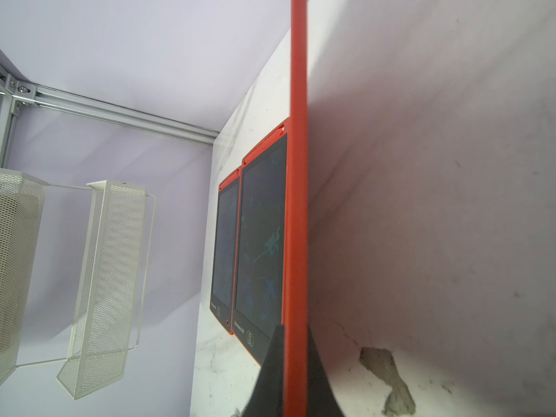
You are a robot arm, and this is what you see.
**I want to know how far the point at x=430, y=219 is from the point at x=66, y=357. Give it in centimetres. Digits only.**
67.3

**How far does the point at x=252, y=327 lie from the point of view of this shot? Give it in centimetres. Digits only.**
26.0

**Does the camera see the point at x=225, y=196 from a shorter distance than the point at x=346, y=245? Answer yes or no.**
No

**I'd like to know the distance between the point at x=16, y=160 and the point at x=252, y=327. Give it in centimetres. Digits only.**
58.2

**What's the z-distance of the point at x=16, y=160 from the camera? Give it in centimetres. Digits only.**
49.0

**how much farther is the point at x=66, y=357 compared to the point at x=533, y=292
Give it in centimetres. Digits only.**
41.5

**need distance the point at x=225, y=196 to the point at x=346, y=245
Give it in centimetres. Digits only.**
31.2

